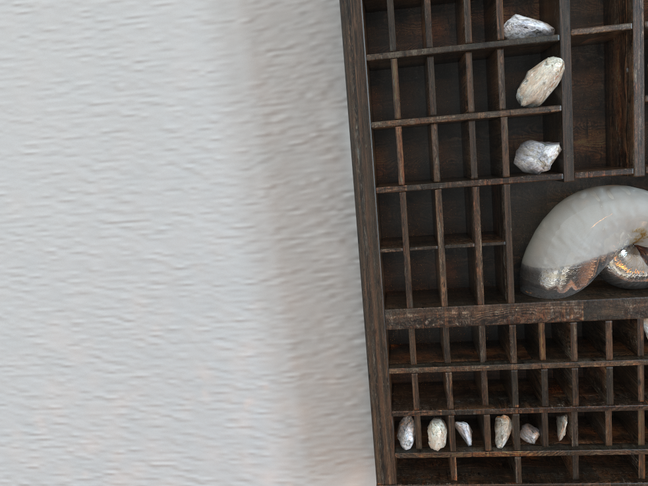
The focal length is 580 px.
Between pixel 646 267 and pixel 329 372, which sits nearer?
pixel 646 267

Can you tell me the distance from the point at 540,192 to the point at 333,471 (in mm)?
278

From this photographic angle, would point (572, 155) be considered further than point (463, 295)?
No

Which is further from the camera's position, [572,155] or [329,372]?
[329,372]

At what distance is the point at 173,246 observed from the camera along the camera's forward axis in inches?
19.0

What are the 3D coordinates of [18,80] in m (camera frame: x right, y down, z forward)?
(-0.25, -0.14, 0.48)

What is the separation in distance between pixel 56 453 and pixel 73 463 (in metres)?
0.02

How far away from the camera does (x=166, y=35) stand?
464 millimetres

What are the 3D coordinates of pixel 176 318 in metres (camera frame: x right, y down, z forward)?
(-0.12, 0.06, 0.49)

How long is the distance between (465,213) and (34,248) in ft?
1.17

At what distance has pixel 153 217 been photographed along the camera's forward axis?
19.0 inches

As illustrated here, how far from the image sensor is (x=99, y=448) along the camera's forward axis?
510mm

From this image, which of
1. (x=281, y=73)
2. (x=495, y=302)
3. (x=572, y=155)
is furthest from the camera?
(x=281, y=73)

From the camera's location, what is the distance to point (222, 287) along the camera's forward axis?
1.58 ft

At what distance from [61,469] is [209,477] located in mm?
135

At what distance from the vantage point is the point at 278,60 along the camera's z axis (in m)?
0.46

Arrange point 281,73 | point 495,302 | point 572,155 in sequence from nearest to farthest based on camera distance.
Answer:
point 572,155 < point 495,302 < point 281,73

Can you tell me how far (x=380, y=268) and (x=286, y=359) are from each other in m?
0.13

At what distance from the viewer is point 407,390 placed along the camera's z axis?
44 centimetres

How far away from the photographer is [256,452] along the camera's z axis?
19.4 inches

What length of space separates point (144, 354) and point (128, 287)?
0.19ft

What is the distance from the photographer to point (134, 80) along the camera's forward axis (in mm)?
472

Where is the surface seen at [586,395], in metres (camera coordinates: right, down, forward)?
(0.18, 0.11, 0.41)
